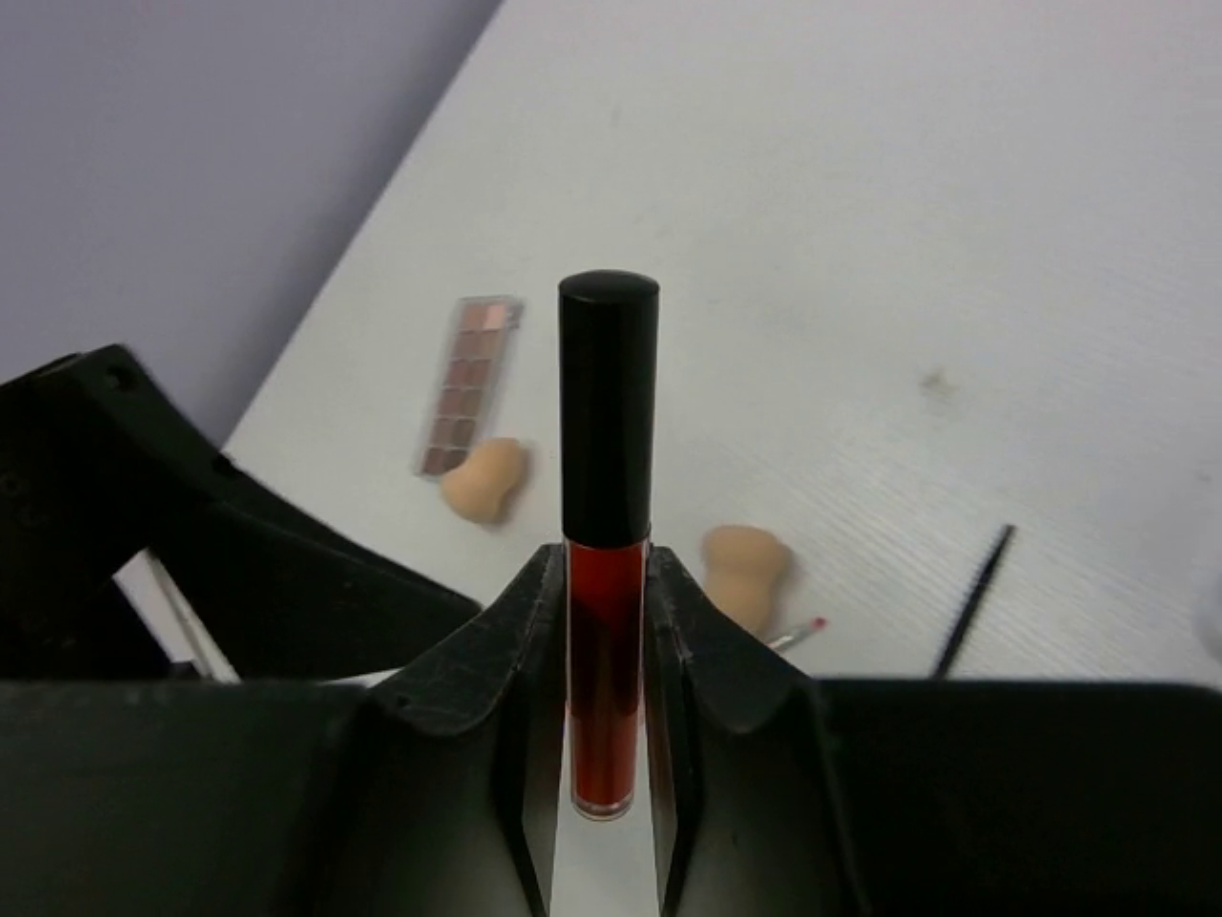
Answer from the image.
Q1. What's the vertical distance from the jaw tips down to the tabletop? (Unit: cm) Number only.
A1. 22.7

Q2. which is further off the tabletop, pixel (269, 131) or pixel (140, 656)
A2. pixel (140, 656)

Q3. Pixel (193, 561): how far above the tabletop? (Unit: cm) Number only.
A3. 24.8

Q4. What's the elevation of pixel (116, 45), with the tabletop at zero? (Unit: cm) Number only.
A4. 19.4

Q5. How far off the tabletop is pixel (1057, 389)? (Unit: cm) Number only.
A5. 0.0

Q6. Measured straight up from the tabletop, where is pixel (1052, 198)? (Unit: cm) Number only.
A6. 0.0

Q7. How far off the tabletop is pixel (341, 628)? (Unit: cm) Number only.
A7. 22.0

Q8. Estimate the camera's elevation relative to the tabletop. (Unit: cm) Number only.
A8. 35.4

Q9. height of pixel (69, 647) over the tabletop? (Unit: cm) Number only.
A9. 26.9

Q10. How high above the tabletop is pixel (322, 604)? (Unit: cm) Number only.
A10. 22.7

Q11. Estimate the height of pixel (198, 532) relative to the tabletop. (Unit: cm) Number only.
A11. 25.1

